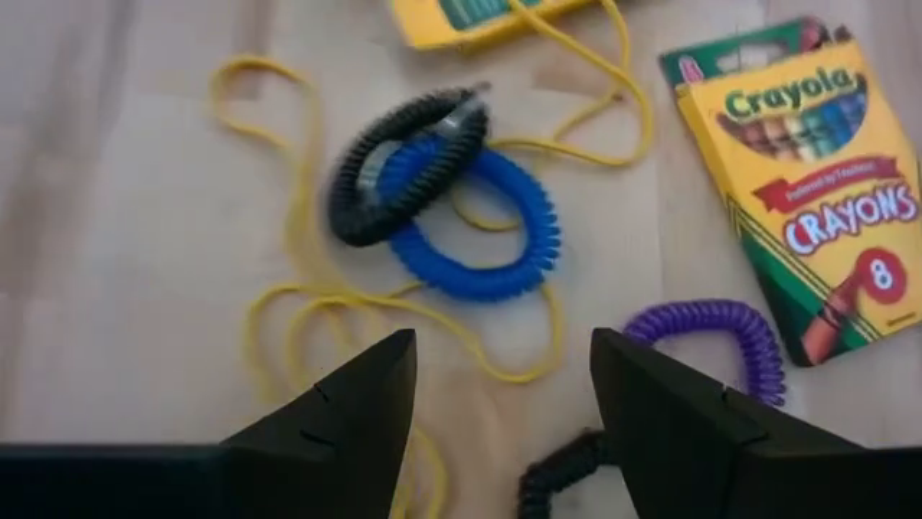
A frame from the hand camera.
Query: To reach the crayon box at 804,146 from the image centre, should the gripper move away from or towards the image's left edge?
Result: away from
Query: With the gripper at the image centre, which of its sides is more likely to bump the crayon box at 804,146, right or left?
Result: right
